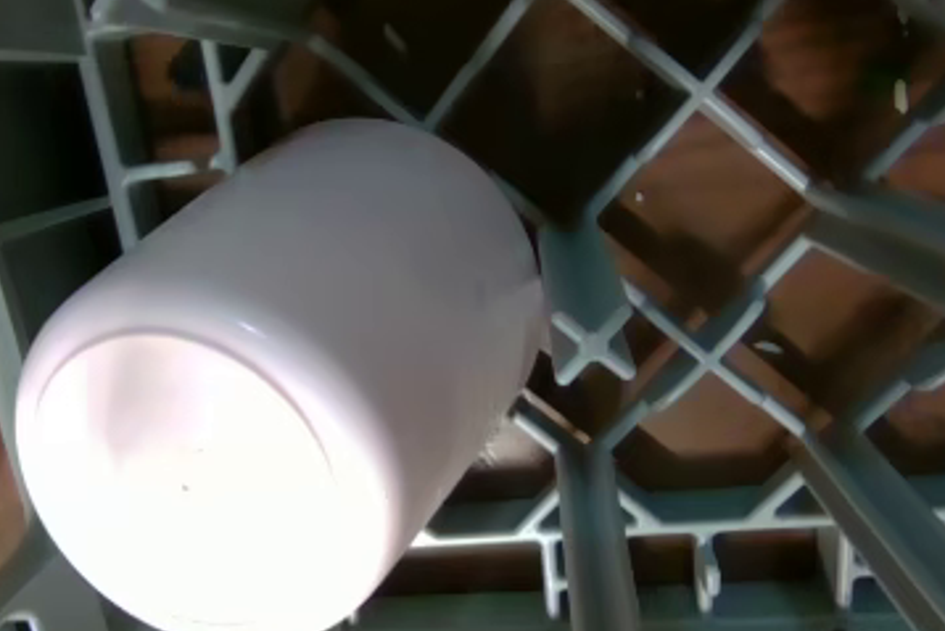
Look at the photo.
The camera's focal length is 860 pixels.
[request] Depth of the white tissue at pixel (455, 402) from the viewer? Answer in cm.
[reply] Not in frame
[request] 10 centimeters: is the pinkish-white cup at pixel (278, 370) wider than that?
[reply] Nope
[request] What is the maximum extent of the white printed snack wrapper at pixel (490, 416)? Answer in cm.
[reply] Not in this picture
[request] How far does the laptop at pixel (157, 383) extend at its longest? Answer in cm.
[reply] Can't see any laptop
